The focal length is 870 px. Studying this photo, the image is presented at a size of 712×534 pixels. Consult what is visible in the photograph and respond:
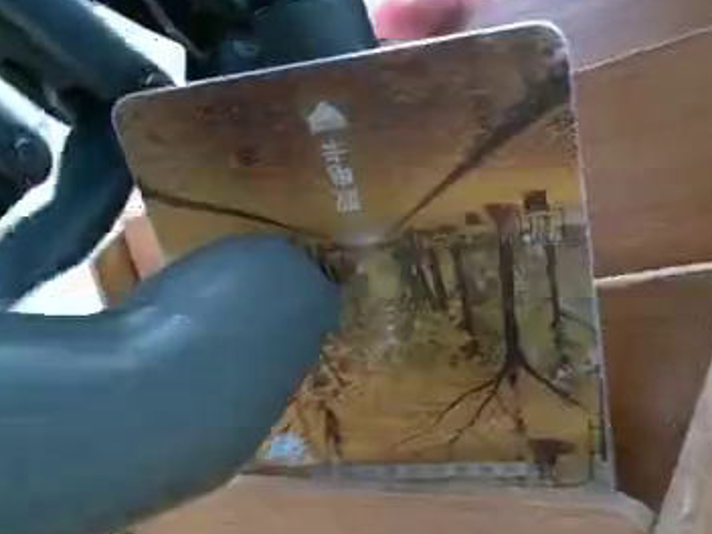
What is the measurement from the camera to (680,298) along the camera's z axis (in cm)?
11.1

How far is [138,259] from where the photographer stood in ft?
0.881

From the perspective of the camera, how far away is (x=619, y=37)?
0.213 meters

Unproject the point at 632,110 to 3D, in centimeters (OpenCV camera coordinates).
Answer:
(5.5, -3.1, 17.7)

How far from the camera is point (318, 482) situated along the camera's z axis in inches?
4.62

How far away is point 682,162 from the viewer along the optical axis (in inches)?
6.88

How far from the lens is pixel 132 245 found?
268 millimetres

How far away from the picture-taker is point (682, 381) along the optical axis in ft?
0.379

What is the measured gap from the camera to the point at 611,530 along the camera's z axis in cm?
9.0
